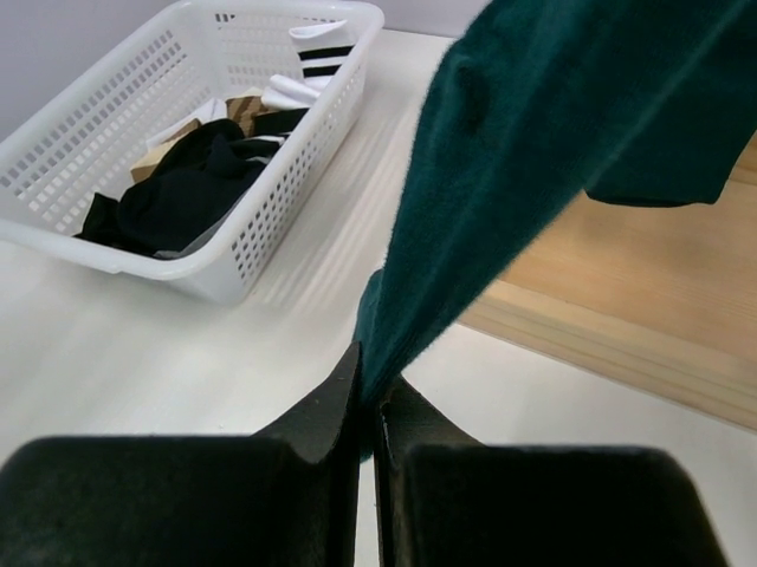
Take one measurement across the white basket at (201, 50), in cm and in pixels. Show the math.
Actual size ≈ 25.7 cm
Edge pixels: (65, 89), (327, 163)
Size in the image = √((327 - 65)² + (163 - 89)²) = 272 px
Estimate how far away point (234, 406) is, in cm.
34.0
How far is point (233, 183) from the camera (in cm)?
39.9
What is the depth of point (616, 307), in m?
0.340
